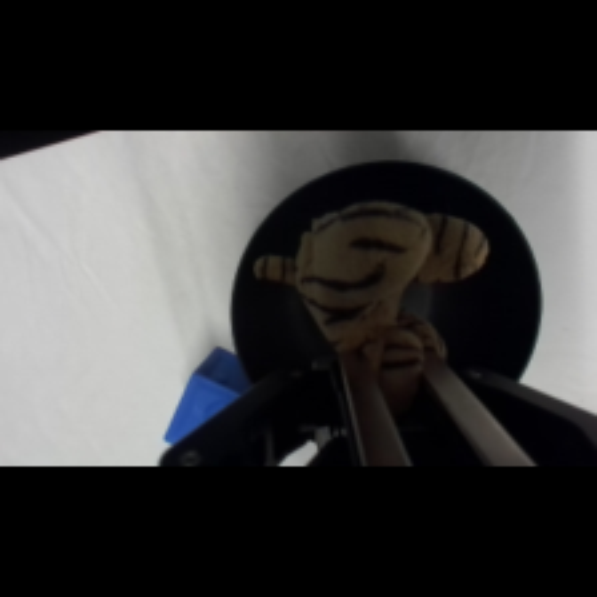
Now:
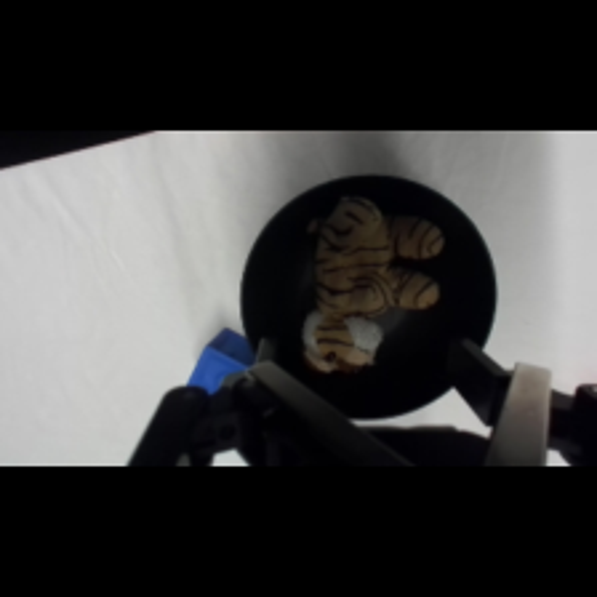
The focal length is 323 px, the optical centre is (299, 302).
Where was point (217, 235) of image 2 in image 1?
[203, 242]
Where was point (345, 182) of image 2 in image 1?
[353, 172]
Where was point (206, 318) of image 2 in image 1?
[195, 337]
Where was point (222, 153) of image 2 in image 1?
[206, 146]
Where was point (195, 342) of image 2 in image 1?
[183, 365]
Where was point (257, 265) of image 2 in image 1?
[250, 275]
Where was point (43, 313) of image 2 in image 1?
[8, 337]
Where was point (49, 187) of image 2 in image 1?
[7, 193]
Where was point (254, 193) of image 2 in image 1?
[244, 191]
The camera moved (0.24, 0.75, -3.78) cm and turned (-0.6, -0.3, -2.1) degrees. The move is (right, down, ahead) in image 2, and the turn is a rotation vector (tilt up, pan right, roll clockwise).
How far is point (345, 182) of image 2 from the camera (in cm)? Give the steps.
In image 1: (353, 172)
Lens distortion: small
With the camera's turn undone = (353, 172) rotated by (0.6, 0.3, 2.1) degrees = (360, 170)
Parallax in x = 360 - 345 = 15 px
Pixels from centre = 360 - 299 = 61 px
Depth = (focal length * move right - pixels from centre * move ahead) / parallax = (323 * 0.24 - 61 * (-3.78)) / 15 = (77.52 - (-230.58)) / 15 = 308.1 / 15 = 20.5 cm
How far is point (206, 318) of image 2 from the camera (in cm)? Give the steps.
In image 1: (195, 337)
Lens distortion: small
With the camera's turn undone = (195, 337) rotated by (0.6, 0.3, 2.1) degrees = (196, 330)
Parallax in y = 330 - 318 = 12 px
Pixels from centre = 330 - 302 = 28 px
Depth = (focal length * move down - pixels from centre * move ahead) / parallax = (323 * 0.75 - 28 * (-3.78)) / 12 = (242.25 - (-105.84)) / 12 = 348.09 / 12 = 29.0 cm
